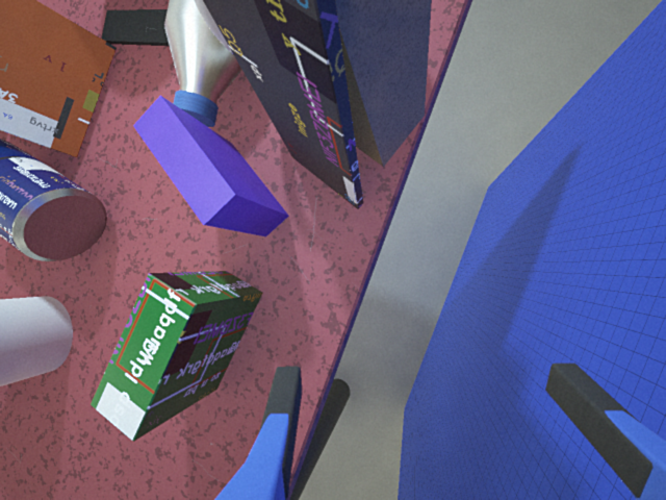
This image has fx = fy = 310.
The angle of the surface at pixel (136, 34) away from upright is 90°.
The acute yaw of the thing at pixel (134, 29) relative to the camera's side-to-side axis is 12°.
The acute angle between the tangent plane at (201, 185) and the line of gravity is 90°.
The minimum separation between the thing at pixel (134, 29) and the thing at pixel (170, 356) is 0.209 metres.
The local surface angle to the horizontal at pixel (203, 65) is 46°.
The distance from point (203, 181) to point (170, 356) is 0.098 metres.
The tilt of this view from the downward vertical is 15°.
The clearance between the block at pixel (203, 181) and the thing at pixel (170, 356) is 0.039 metres.
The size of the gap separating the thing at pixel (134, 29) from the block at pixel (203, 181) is 0.113 metres.
